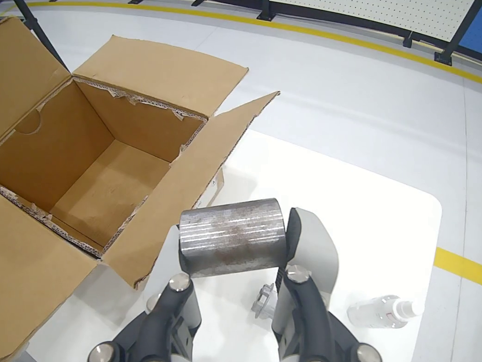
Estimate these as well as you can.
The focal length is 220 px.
Prompt: Set the gripper width for the short steel cylinder seen at <238, 237>: how wide is it?
Options: 3.3 cm | 6.2 cm
Response: 3.3 cm

Prompt: I'd like the real length of the short steel cylinder seen at <238, 237>, please.
Options: 4.8 cm | 2.5 cm
Response: 4.8 cm

Prompt: For the cardboard box seen at <86, 166> and the short steel cylinder seen at <238, 237>, which is farther from the camera?
Options: the short steel cylinder | the cardboard box
Response: the cardboard box

